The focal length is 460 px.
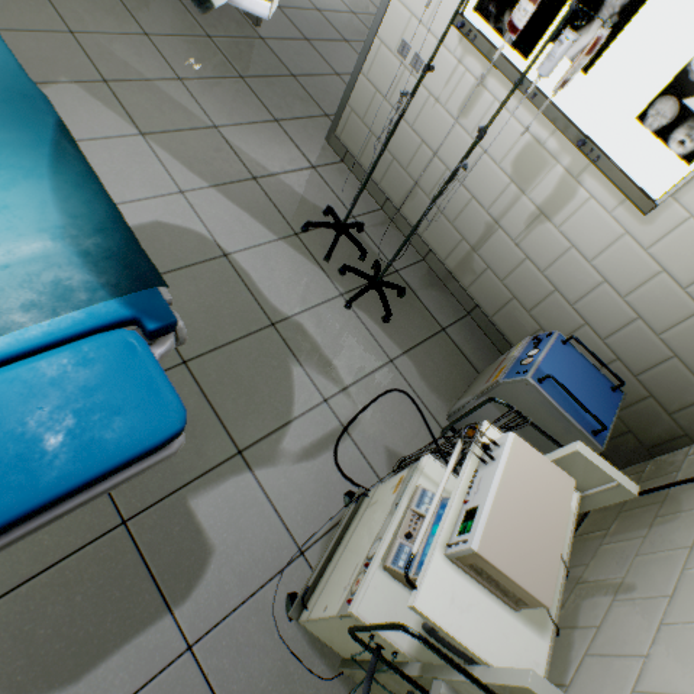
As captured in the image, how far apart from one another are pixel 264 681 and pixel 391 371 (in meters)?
1.48

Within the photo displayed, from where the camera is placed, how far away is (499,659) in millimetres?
1087

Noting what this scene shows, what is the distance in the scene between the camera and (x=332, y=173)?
3.33 m

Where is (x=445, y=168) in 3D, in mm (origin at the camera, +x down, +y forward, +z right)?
(-1134, 2823, 628)

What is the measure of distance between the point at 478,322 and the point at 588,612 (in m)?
1.74

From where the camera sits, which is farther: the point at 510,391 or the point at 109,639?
the point at 510,391

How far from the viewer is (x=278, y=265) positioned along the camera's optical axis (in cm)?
273

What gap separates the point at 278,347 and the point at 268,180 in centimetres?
126

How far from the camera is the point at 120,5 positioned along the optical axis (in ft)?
11.1

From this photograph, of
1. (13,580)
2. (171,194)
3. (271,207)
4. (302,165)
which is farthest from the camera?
(302,165)

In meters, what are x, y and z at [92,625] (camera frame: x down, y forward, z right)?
(0.93, 1.69, -0.85)

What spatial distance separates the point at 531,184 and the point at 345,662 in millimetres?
2375

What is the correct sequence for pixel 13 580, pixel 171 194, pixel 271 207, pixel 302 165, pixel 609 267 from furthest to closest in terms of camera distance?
pixel 302 165 > pixel 271 207 > pixel 171 194 > pixel 609 267 > pixel 13 580

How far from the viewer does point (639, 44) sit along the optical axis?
70.1 inches

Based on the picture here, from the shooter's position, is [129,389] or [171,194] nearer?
[129,389]

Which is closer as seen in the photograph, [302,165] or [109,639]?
[109,639]

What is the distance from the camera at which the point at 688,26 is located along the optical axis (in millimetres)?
1647

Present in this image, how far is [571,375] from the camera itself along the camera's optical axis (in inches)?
84.7

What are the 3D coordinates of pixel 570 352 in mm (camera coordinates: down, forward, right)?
(21, 2232, 1099)

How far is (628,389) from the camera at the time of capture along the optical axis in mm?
2532

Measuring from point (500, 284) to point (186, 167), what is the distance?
2090mm

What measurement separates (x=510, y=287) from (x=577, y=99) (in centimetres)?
111

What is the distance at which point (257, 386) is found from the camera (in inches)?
91.1
